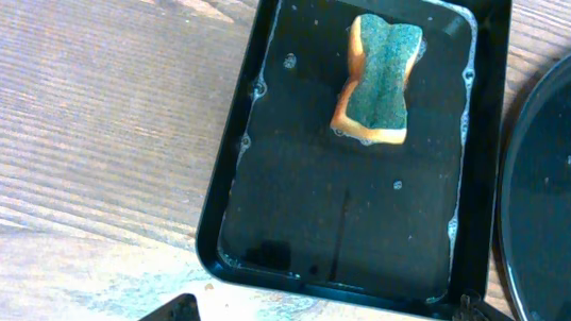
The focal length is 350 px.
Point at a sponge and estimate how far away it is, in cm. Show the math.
Position in the image: (371, 113)
Edges: (366, 140), (390, 25)
Size in pixels = sqrt((390 - 366)^2 + (140 - 25)^2) = 117 px
Real size: about 8.8 cm
Depth = focal length * real size / size in pixels = 350 * 8.8 / 117 = 26.3 cm
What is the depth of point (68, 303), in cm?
21.6
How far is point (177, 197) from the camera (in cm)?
23.8
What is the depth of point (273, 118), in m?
0.26
